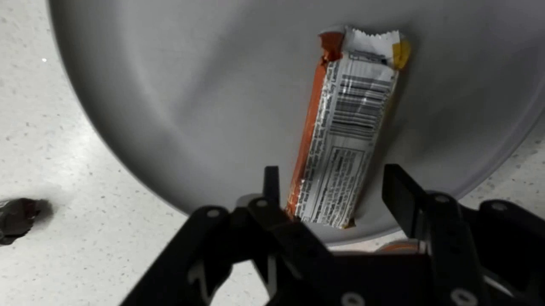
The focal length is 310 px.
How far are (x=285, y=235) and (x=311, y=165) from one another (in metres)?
0.087

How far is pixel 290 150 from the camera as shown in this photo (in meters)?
0.197

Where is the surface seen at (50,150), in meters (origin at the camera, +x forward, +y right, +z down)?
(0.212, -0.151, -0.002)

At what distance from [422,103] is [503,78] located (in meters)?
0.041

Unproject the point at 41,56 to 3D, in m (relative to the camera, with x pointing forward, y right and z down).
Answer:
(0.186, -0.139, -0.058)

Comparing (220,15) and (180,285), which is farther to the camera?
(220,15)

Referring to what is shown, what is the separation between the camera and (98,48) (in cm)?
17.6

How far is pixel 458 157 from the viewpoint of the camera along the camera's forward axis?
0.602 feet

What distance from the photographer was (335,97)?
6.37 inches

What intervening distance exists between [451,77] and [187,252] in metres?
0.162

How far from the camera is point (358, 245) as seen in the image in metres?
0.224

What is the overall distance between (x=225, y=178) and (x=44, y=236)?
158 millimetres

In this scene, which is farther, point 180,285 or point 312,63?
point 312,63

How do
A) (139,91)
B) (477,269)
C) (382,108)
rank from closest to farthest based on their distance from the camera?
(477,269), (382,108), (139,91)

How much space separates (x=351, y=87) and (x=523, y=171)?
12.7 centimetres

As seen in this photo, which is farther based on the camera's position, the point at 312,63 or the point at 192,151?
the point at 192,151

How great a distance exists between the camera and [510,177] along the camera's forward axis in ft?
0.639

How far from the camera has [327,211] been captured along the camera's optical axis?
0.633 feet

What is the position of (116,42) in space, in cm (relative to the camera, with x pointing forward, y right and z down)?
(17.6, -8.9, -6.2)

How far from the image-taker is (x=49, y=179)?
0.222 metres

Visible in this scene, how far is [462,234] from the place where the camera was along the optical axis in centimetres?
9.7

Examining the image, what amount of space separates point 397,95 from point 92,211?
22.4 cm

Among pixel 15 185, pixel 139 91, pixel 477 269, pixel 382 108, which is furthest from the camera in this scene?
pixel 15 185
